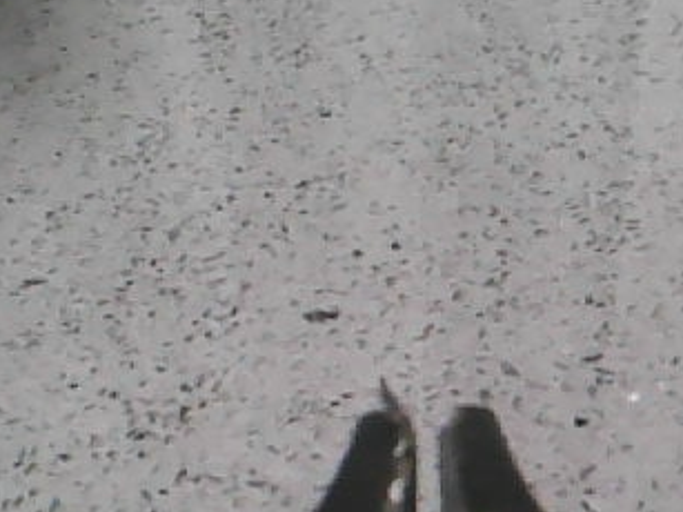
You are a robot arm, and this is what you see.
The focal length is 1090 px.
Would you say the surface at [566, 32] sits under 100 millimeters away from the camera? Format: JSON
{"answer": false}
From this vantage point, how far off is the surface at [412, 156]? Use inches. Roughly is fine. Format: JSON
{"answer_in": 9}
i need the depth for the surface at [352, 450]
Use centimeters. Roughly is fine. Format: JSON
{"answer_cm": 10}
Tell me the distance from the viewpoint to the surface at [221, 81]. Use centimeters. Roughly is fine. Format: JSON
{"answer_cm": 26}
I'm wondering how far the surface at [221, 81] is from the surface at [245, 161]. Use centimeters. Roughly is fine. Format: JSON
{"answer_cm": 3}
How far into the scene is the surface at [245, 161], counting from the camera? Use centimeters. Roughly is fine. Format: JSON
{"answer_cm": 23}
